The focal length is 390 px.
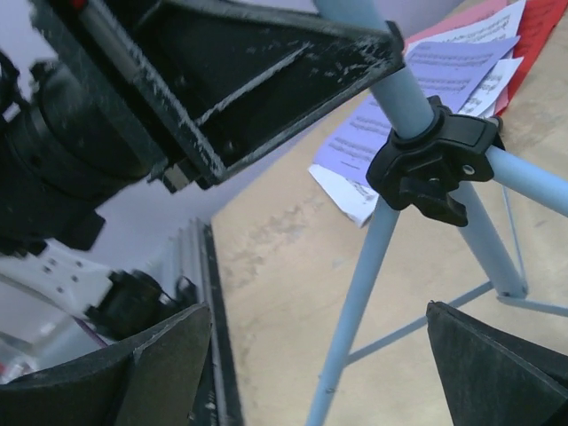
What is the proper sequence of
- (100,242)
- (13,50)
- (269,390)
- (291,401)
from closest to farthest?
1. (291,401)
2. (269,390)
3. (13,50)
4. (100,242)

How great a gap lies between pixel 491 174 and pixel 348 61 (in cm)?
7.4

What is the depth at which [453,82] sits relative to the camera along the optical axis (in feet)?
1.80

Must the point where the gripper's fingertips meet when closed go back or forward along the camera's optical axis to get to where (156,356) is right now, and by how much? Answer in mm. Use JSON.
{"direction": "back", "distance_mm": 47}

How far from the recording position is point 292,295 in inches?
19.79

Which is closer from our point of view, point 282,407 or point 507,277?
point 507,277

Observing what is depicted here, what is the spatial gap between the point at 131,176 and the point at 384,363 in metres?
0.29

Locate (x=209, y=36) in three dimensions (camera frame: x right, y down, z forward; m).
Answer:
(-0.027, -0.066, 0.147)

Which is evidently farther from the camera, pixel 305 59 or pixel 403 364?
pixel 403 364

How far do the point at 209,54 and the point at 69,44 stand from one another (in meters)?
0.05

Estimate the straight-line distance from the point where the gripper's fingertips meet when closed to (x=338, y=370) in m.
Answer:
0.12

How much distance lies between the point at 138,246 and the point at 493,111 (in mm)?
703

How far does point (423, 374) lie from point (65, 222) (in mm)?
297

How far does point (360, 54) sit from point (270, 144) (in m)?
0.05

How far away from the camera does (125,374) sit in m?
0.08

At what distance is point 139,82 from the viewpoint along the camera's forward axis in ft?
0.48

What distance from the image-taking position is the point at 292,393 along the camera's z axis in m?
0.41

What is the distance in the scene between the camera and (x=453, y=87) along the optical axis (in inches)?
21.33

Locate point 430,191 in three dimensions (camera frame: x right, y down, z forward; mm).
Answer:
(62, -9, 157)

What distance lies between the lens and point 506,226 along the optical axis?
360mm

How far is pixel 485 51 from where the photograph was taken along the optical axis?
0.55 meters

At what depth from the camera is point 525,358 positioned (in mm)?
78

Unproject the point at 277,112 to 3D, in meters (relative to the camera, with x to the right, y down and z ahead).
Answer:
(-0.002, -0.039, 0.152)

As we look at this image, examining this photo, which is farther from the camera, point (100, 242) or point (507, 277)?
point (100, 242)

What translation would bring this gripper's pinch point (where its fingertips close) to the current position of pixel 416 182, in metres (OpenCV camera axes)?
(0.044, -0.051, 0.016)

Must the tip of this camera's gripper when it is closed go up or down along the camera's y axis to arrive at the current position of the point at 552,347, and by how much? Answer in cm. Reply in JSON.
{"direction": "down", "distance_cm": 6.6}

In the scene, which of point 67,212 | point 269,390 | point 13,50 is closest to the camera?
point 67,212
